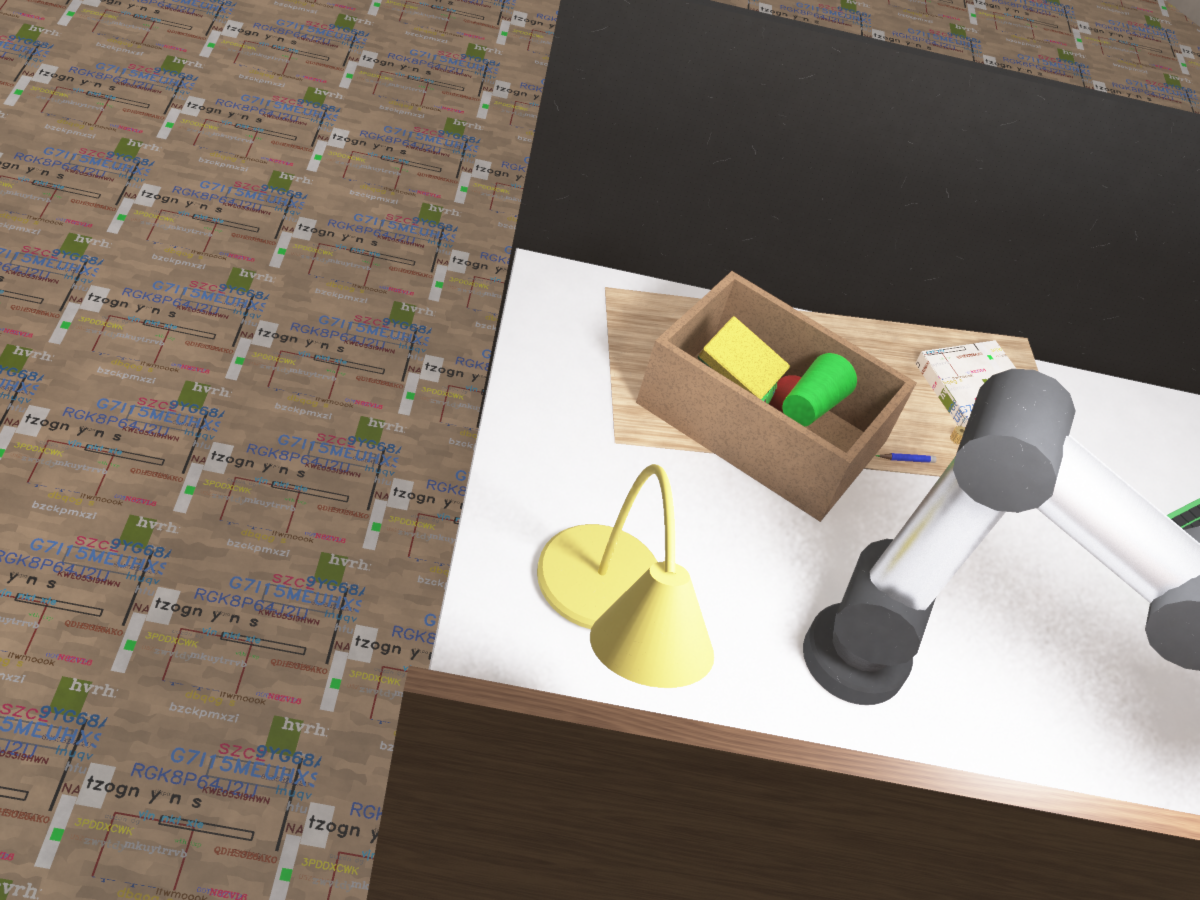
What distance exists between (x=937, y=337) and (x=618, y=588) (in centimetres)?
75.3

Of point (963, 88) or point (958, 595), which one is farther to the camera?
point (963, 88)

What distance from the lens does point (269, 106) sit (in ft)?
11.348

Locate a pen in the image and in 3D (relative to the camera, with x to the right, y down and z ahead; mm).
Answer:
[909, 457], at (430, 10, 1960)

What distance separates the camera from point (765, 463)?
185.9cm

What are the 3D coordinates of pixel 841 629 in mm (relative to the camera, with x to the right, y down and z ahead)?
(276, 205, 1614)

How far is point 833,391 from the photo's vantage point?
6.113 feet

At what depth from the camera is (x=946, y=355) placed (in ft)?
6.873

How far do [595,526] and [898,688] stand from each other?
0.414 meters

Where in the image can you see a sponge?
[743, 358]

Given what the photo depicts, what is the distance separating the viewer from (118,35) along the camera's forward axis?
352.8 centimetres

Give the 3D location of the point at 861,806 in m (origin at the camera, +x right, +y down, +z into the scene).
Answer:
(0.182, 0.248, 0.984)

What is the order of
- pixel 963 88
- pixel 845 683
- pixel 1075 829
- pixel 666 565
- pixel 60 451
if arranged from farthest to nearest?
1. pixel 60 451
2. pixel 963 88
3. pixel 845 683
4. pixel 666 565
5. pixel 1075 829

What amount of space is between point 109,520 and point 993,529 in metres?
1.567

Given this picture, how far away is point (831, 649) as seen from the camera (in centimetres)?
168.4

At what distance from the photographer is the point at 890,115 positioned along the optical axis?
2.269 meters

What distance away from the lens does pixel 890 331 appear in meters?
2.147

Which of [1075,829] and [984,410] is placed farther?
[984,410]

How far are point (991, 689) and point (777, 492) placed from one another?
369 millimetres
